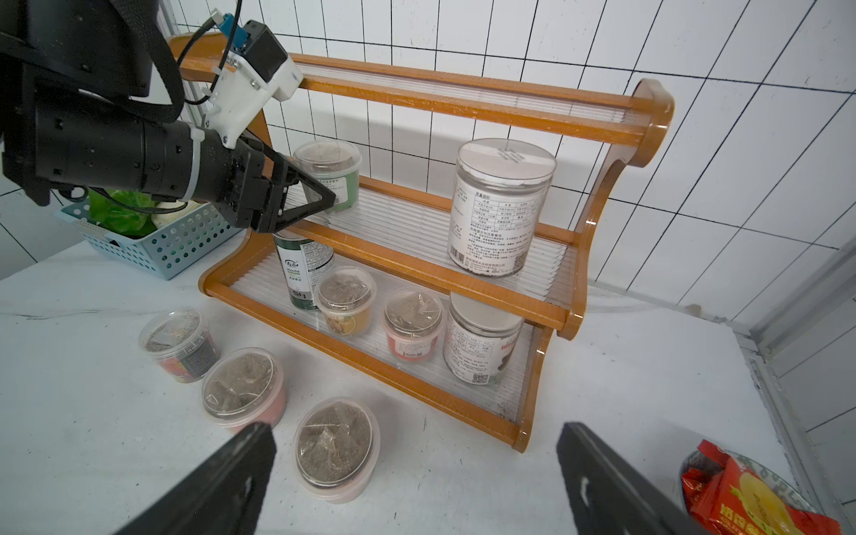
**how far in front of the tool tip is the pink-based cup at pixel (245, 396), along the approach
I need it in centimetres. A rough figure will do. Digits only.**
16

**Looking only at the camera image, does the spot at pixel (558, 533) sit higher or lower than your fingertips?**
lower

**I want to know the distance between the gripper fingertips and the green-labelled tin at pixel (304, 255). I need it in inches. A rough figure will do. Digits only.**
13

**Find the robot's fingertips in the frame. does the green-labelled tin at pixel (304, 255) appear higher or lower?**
higher

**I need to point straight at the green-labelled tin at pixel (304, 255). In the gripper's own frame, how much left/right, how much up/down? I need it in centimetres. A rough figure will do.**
left 15, down 7

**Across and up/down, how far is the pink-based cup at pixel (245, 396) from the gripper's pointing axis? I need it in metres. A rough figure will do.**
left 0.18, down 0.16

